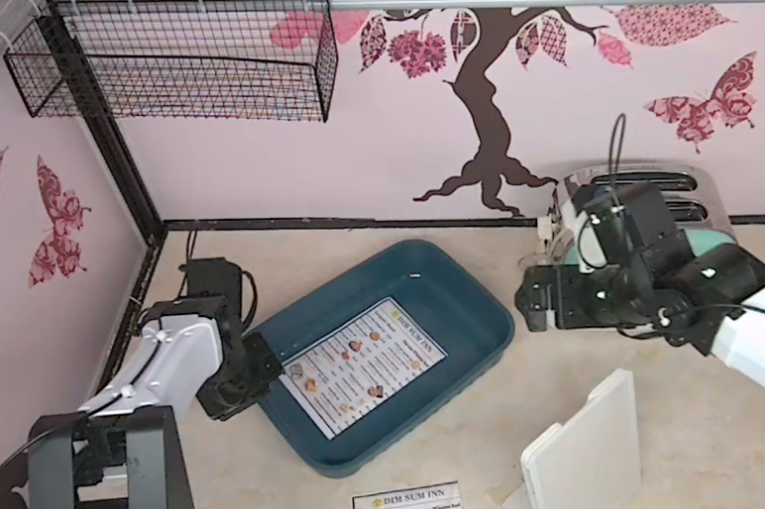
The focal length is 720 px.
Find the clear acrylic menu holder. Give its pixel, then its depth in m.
(581, 474), 0.766 m
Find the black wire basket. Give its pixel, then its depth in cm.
(167, 43), 96.7 cm
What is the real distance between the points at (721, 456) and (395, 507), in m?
0.438
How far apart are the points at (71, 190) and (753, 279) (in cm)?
93.0
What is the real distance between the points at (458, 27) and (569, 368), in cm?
51.2
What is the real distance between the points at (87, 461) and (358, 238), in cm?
74.8
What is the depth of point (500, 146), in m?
1.176
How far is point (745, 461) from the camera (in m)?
0.951
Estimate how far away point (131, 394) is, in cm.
53.8
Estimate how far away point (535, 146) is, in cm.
118.6
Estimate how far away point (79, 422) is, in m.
0.506
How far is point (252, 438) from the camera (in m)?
0.950
